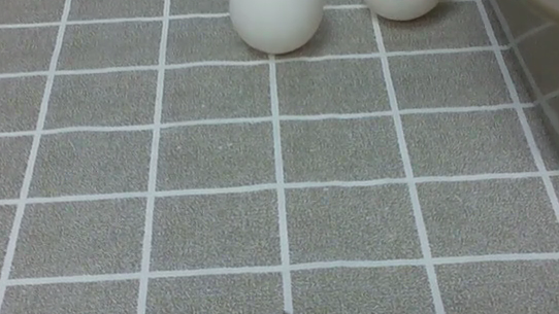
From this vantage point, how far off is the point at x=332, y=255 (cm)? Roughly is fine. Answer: 31cm.
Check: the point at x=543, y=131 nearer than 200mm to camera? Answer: No.
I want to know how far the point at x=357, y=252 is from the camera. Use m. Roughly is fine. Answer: 0.31m.
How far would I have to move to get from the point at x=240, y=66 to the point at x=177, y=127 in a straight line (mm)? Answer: 47mm.
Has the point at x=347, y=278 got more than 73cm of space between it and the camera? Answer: No.
